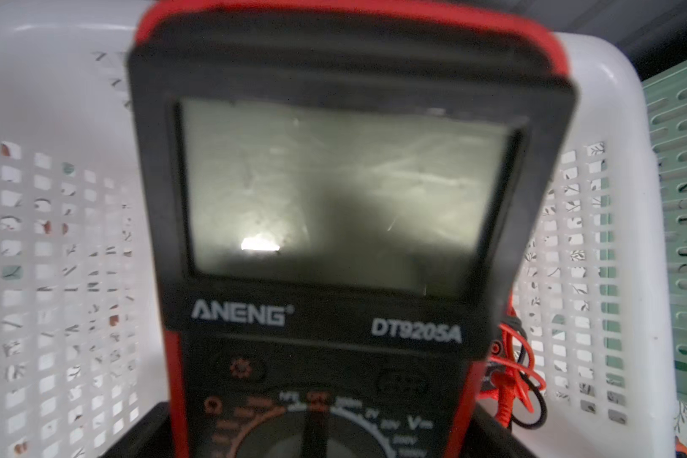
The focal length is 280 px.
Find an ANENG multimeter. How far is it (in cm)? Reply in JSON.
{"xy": [351, 132], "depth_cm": 5.4}
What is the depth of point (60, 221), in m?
0.145
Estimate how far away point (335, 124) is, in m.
0.053
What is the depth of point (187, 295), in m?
0.063
